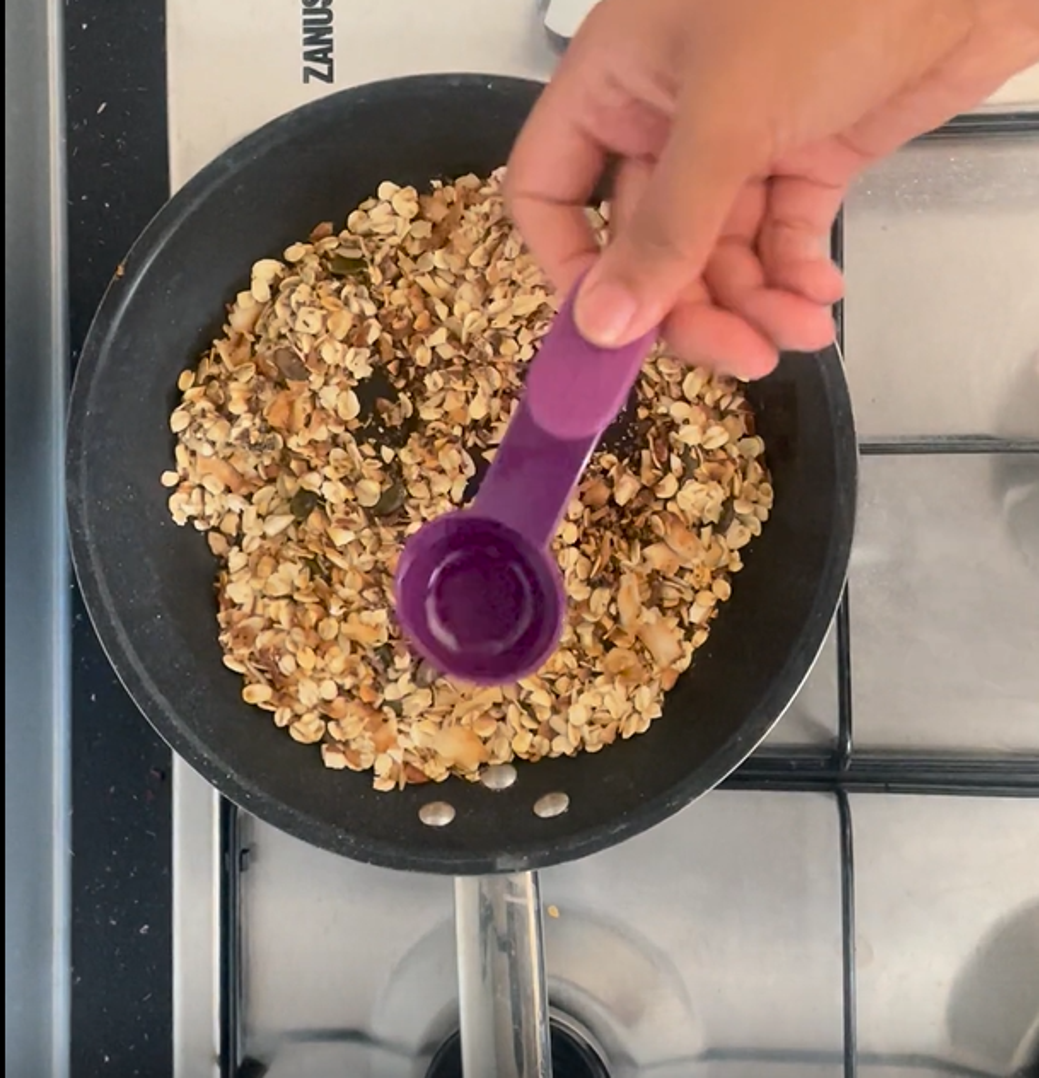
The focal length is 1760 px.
[INFO] the frying pan at (176, 560) width (real): 24 centimetres
[INFO] point-to-point distance the frying pan at (176, 560)–the purple measuring spoon at (516, 521): 13 centimetres
